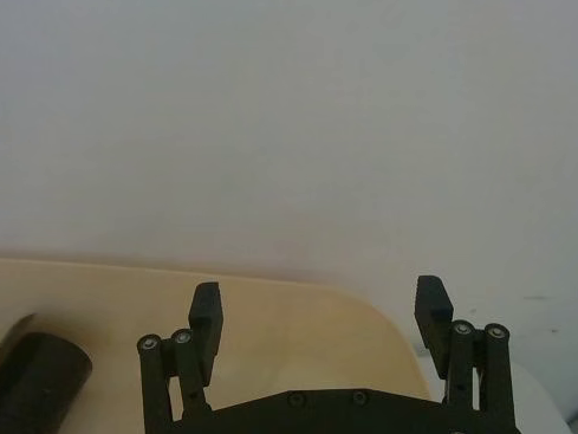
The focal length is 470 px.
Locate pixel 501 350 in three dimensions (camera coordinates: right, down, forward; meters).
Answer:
(0.065, 0.041, 0.143)

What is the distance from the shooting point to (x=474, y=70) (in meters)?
0.20

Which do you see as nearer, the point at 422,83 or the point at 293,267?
the point at 422,83

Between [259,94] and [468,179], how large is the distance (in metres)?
0.12

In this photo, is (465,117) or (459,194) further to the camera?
(459,194)

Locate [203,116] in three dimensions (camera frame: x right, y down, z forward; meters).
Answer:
(-0.040, -0.047, 0.216)

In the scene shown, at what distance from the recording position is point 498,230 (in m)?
0.27

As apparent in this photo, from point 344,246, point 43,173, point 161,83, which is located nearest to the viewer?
point 161,83

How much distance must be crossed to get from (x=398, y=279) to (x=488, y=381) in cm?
16.3

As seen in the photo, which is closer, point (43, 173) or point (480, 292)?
point (43, 173)

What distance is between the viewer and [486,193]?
0.25m

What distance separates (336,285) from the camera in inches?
11.64

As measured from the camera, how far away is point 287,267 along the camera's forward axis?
28.4 cm

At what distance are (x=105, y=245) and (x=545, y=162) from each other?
0.24 m

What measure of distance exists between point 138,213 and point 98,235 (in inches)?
1.11

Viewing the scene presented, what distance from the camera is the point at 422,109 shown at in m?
0.21

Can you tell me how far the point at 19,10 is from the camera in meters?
0.18

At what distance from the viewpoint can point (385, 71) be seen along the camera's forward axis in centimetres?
20.2

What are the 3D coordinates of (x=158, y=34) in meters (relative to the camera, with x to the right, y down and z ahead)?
(-0.054, -0.076, 0.190)

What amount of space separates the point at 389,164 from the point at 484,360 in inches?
4.60

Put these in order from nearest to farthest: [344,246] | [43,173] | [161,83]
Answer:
[161,83], [43,173], [344,246]

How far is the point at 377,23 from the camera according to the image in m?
0.19

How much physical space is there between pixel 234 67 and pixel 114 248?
0.424ft
